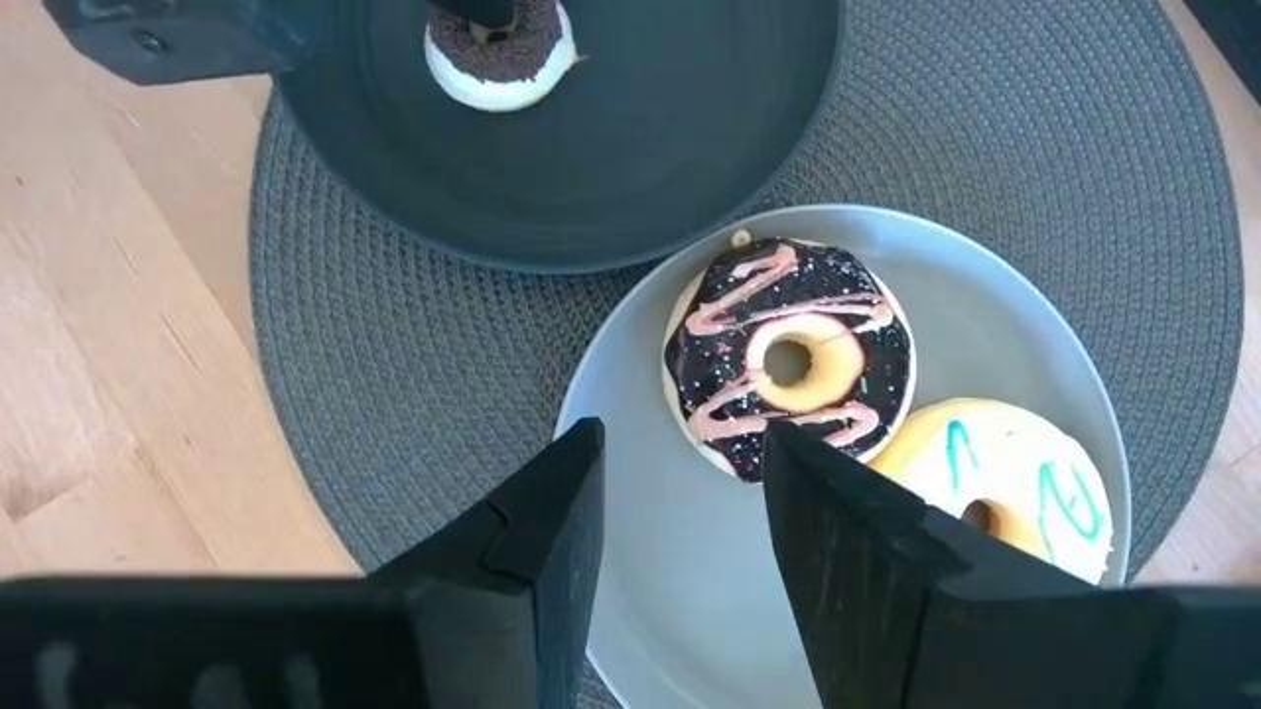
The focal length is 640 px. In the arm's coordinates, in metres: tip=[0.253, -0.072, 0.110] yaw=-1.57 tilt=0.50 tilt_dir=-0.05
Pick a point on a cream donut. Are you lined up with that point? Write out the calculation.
Cream donut: pixel (978, 453)
Where the gripper would land: (647, 453)
Error right in the image ≈ 0.104 m
Error up in the image ≈ 0.001 m
Image right, in the arm's axes = (cos(yaw), sin(yaw)) = (cos(-1.57), sin(-1.57)) = (0.001, -1.000)
Image up, in the arm's axes = (-sin(yaw), cos(yaw)) = (1.000, 0.001)
Move = error right × image right + error up × image up = 0.104 × (0.001, -1.000) + 0.001 × (1.000, 0.001) = (0.001, -0.104) m
New position = tip + move = (0.253, -0.072) + (0.001, -0.104) = (0.254, -0.176) m
Distance to move = √(0.001² + (-0.104)²) = 0.104 m
Lined up (within 0.02 m)? 0.104 ≥ 0.02, so no
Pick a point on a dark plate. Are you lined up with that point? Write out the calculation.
Dark plate: pixel (572, 186)
Where the gripper would land: (647, 453)
Error right in the image ≈ -0.027 m
Error up in the image ≈ 0.095 m
Image right, in the arm's axes = (cos(yaw), sin(yaw)) = (cos(-1.57), sin(-1.57)) = (0.001, -1.000)
Image up, in the arm's axes = (-sin(yaw), cos(yaw)) = (1.000, 0.001)
Move = error right × image right + error up × image up = -0.027 × (0.001, -1.000) + 0.095 × (1.000, 0.001) = (0.095, 0.027) m
New position = tip + move = (0.253, -0.072) + (0.095, 0.027) = (0.348, -0.045) m
Distance to move = √(0.095² + 0.027²) = 0.099 m
Lined up (within 0.02 m)? 0.099 ≥ 0.02, so no
